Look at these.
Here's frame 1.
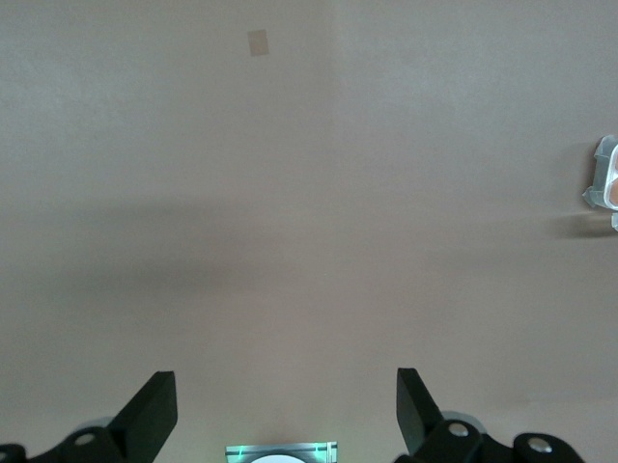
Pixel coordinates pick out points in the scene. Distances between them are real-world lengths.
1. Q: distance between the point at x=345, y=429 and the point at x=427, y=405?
About 601 mm.
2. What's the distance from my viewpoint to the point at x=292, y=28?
I'd estimate 475 mm.
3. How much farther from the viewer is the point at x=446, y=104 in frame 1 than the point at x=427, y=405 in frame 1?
About 390 mm further away.
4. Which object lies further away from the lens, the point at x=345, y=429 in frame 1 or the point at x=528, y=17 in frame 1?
The point at x=345, y=429 in frame 1, by depth.
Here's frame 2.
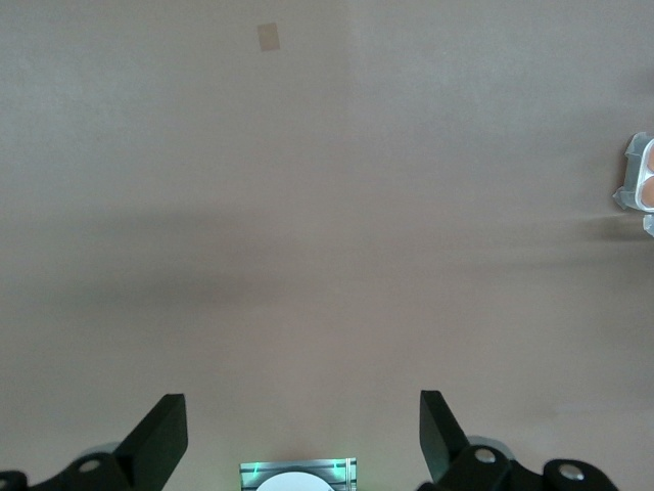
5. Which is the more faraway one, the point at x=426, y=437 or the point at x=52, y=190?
The point at x=52, y=190 sits farther back.
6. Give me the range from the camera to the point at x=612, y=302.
I'd estimate 598 mm.
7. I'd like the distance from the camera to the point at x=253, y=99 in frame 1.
Maybe 496 mm.
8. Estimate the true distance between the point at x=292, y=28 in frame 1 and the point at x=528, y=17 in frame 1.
My estimate is 308 mm.
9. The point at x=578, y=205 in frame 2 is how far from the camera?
Around 553 mm.
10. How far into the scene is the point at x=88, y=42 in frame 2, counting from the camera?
471 mm, roughly.
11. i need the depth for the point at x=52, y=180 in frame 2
514 mm or so.
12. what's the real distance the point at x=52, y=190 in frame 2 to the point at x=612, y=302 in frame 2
Just about 816 mm.
